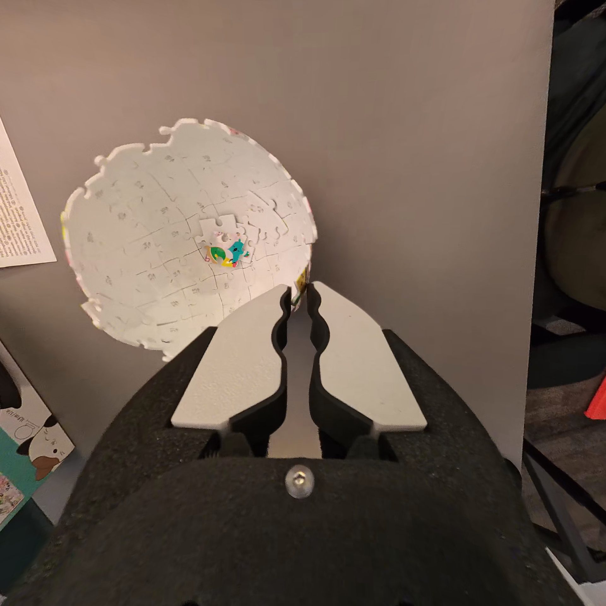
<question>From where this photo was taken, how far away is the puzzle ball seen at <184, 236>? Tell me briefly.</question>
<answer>Approximately 17.6 centimeters.</answer>
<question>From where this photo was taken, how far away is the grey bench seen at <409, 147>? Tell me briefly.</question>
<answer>Approximately 20.9 centimeters.</answer>
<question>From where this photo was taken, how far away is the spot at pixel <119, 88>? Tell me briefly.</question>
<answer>Approximately 17.9 centimeters.</answer>
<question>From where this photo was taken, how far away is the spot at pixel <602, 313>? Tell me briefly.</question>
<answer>Approximately 45.9 centimeters.</answer>
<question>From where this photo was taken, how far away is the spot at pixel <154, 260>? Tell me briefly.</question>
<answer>Approximately 16.2 centimeters.</answer>
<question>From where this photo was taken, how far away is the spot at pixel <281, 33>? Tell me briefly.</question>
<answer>Approximately 17.9 centimeters.</answer>
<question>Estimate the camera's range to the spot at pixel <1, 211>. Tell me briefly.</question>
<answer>About 19.4 centimeters.</answer>
